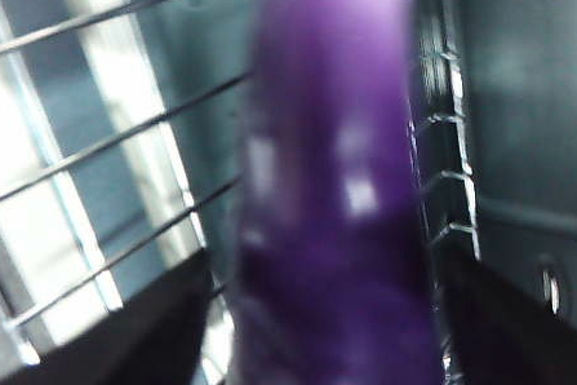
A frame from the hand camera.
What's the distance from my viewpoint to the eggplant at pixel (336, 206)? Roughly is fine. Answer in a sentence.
In this image, the depth of the eggplant at pixel (336, 206) is roughly 11 centimeters.
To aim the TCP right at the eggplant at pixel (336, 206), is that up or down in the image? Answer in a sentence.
For pointing at the eggplant at pixel (336, 206), the required shift in the wrist image is up.
